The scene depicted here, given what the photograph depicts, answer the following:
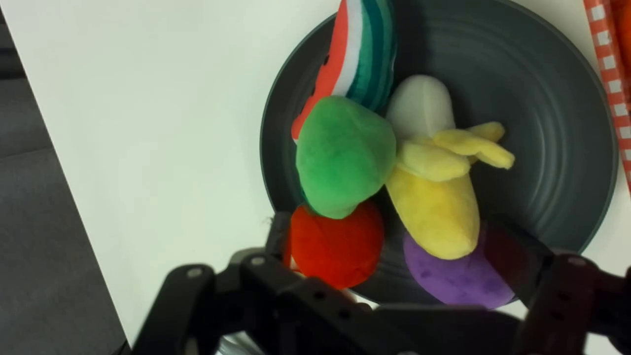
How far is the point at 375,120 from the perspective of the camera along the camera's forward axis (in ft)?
0.706

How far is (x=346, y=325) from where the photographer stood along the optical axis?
0.267 ft

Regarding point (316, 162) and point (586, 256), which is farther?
point (586, 256)

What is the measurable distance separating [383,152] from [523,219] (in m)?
0.143

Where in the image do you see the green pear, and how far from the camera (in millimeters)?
[345, 155], 203 millimeters

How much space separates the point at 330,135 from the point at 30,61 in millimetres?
449

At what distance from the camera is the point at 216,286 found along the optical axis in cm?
11.0

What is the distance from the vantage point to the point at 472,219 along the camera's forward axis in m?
0.222

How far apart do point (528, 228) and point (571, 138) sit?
0.074 metres

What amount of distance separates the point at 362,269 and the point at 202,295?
201 mm

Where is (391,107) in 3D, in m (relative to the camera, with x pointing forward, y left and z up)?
(0.253, -0.052, 0.050)

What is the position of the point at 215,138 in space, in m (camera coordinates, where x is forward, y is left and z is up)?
(0.379, 0.107, 0.043)

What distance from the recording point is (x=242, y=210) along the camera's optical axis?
1.314 feet

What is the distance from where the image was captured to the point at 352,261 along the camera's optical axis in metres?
0.279

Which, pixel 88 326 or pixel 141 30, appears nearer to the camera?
pixel 141 30

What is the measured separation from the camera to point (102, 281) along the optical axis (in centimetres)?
123.1

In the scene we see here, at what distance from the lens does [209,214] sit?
42.2 cm

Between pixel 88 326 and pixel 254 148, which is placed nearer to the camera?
pixel 254 148

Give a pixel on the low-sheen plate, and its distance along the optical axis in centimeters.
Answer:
(547, 84), 23.5 centimeters
